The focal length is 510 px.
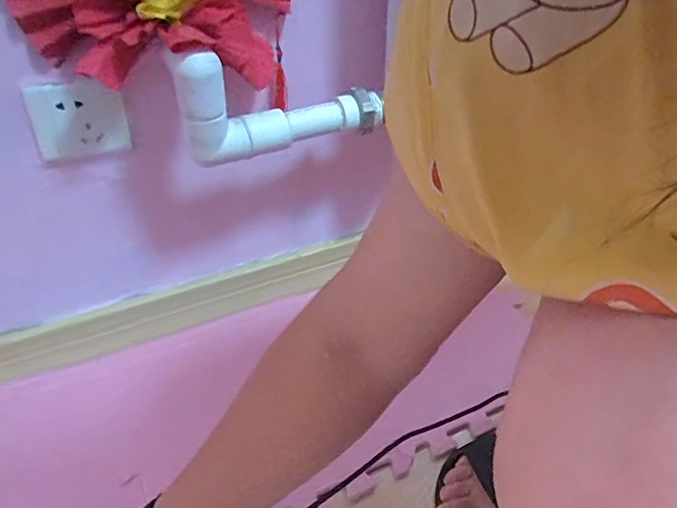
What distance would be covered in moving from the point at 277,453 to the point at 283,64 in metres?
0.39

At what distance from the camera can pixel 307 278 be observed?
758 millimetres

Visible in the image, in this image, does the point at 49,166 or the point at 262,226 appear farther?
the point at 262,226

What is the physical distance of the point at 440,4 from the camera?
192 millimetres

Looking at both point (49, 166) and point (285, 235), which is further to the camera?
point (285, 235)

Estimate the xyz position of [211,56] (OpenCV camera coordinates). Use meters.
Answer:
(-0.107, -0.167, 0.434)

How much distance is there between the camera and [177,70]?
0.42 m

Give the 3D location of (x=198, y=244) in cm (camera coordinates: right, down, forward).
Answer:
(-18.2, -1.3, 66.5)

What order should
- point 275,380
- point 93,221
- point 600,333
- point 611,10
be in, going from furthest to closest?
point 93,221 > point 275,380 > point 600,333 > point 611,10

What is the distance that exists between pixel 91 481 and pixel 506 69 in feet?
1.84

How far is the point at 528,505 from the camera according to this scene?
0.20m

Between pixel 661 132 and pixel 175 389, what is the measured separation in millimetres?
569

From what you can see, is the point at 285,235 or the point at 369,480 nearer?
the point at 369,480

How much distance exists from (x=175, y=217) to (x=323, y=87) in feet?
0.79

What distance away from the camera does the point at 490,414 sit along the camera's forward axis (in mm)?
600

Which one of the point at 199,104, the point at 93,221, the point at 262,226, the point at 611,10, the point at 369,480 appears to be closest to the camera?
the point at 611,10

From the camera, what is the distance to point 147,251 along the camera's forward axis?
2.117 feet

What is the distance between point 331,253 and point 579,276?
57.2 cm

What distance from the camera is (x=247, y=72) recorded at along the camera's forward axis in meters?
0.52

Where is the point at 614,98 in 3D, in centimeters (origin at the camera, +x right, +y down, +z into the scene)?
(9.5, -5.3, 17.6)

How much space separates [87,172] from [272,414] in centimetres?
35.7

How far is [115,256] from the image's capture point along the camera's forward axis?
63.4 cm

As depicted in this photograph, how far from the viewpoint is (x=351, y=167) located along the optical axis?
2.255 ft
